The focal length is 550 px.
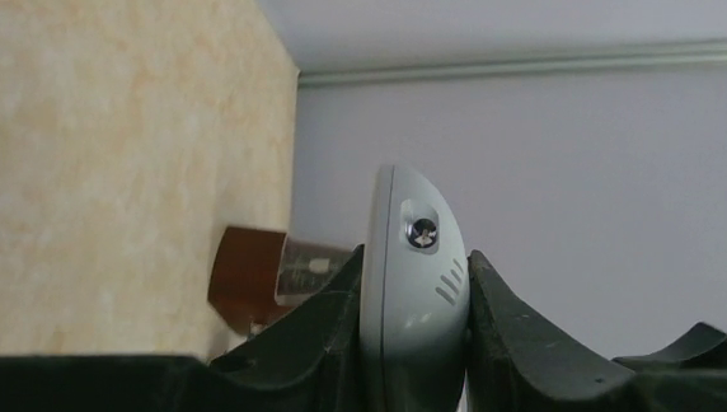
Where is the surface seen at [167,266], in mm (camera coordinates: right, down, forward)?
(-166, 51, 488)

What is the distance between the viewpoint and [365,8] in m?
0.75

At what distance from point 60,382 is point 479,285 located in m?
0.09

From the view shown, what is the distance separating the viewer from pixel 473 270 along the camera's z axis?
120 mm

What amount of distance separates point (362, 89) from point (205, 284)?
0.48 metres

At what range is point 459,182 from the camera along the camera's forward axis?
0.84m

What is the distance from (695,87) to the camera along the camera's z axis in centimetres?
80.7

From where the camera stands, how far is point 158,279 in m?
0.47

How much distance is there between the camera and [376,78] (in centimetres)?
90.2

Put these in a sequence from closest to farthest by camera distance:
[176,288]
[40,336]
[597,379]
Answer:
1. [597,379]
2. [40,336]
3. [176,288]

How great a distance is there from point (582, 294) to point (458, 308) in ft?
2.41

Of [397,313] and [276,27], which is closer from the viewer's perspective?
[397,313]

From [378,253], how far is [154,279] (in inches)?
16.00

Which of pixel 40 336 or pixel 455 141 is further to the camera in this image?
pixel 455 141

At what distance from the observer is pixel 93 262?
1.304 feet

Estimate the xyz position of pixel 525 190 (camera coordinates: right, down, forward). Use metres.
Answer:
(0.248, -0.024, 0.820)

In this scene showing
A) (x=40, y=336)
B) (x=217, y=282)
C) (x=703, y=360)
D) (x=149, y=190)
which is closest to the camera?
(x=703, y=360)

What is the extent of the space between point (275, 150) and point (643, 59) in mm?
584

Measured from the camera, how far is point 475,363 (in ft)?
0.32

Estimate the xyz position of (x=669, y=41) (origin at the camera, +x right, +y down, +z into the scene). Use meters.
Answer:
(0.475, -0.256, 0.801)

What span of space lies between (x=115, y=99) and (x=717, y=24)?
2.647 feet

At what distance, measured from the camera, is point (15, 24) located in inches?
13.22

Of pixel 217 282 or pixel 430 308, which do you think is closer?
pixel 430 308
